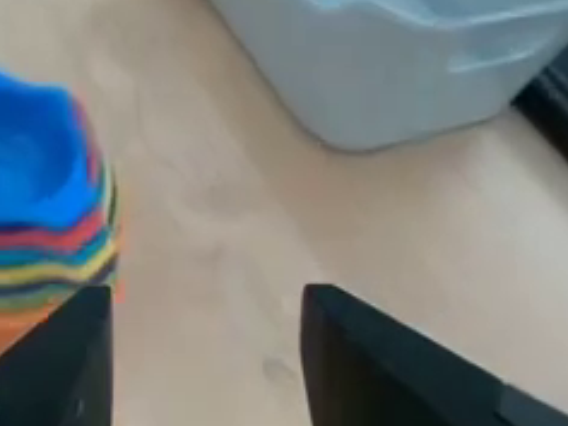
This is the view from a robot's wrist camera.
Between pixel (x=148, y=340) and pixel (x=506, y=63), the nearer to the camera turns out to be pixel (x=148, y=340).
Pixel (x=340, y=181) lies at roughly 350 mm from the camera.
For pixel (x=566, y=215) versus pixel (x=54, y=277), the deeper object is pixel (x=566, y=215).
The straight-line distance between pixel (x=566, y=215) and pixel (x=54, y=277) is 261 mm.
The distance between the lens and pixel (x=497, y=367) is 317 mm.
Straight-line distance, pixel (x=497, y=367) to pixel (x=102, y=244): 172 mm.
